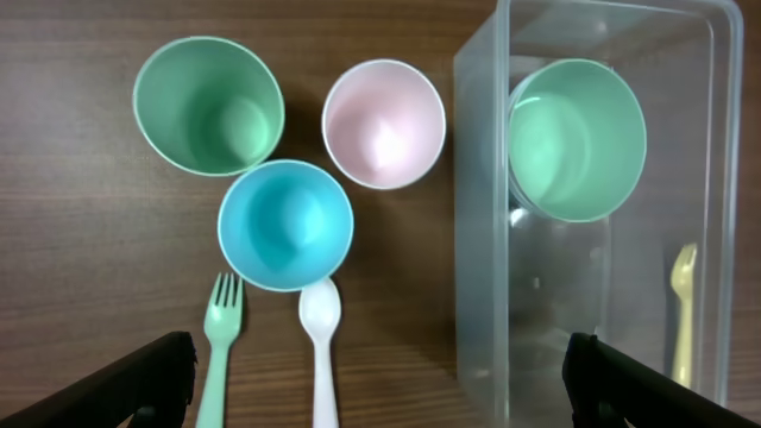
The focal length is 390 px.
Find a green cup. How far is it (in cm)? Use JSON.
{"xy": [577, 149], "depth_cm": 33.2}
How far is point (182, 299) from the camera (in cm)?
29.0
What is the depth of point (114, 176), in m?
0.276
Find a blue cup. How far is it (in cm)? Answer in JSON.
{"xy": [287, 215], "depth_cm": 30.0}
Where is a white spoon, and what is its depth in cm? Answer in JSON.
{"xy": [321, 301], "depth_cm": 30.7}
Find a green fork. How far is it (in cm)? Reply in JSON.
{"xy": [228, 295], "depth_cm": 29.4}
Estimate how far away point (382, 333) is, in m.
0.326
